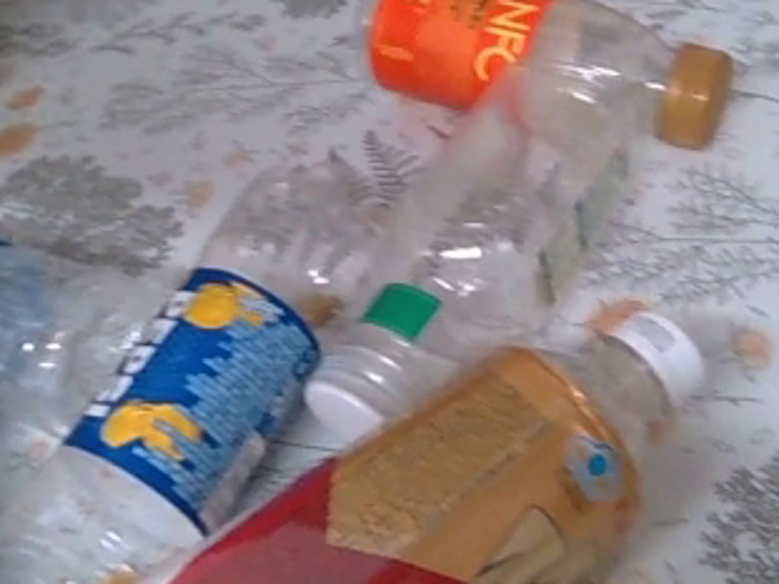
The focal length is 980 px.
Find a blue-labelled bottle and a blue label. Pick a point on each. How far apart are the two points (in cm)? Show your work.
Blue-labelled bottle: pixel (149, 474), depth ~ 29.4 cm
Blue label: pixel (204, 392), depth ~ 31.0 cm
Difference across the image ~ 2.7 cm
Depth difference = 31.0 - 29.4 = 1.6 cm
Distance = sqrt(difference across the image**2 + depth difference**2) = sqrt(2.7**2 + 1.6**2) = 3.1 cm
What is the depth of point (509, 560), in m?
0.25
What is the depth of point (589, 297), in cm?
36.8
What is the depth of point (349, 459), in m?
0.27
